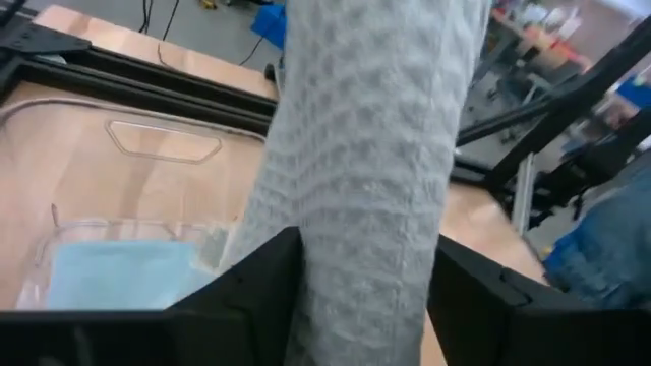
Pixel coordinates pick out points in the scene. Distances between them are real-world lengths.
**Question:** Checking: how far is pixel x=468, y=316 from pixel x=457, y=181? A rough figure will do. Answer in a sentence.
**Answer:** It's about 583 millimeters.

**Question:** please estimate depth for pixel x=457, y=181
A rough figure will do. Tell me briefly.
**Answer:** 615 millimeters, roughly.

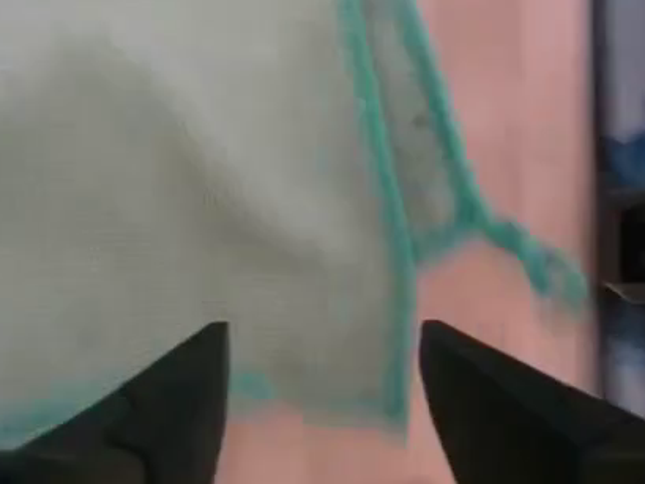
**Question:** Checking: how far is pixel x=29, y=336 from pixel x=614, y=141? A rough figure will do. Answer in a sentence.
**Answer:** It's about 266 millimeters.

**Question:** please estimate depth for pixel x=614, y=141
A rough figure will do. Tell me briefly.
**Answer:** 260 millimeters, roughly.

